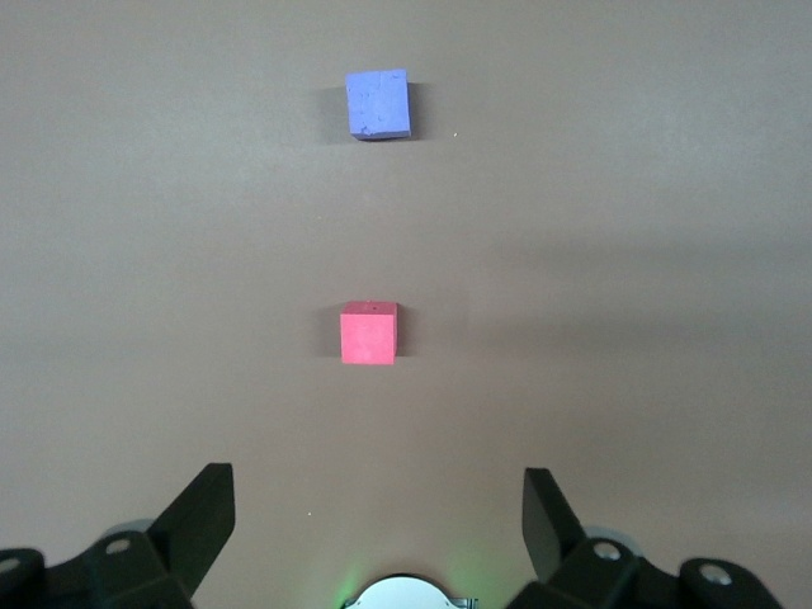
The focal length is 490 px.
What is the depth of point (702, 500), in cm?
65.5
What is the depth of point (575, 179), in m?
0.563
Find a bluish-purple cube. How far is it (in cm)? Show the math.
Location: (376, 94)
Opposite edges: (347, 107), (407, 102)
Size in pixels = sqrt((407 - 347)**2 + (107 - 102)**2) = 60 px
Actual size ~ 6.0 cm
Depth = focal length * actual size / size in pixels = 490 * 6.0 / 60 = 49.0 cm
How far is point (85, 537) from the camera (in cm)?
69.7
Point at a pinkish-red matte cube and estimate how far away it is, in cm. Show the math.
Location: (368, 322)
Opposite edges: (341, 333), (396, 333)
Size in pixels = 396 - 341 = 55 px
Actual size ~ 6.2 cm
Depth = focal length * actual size / size in pixels = 490 * 6.2 / 55 = 55.2 cm
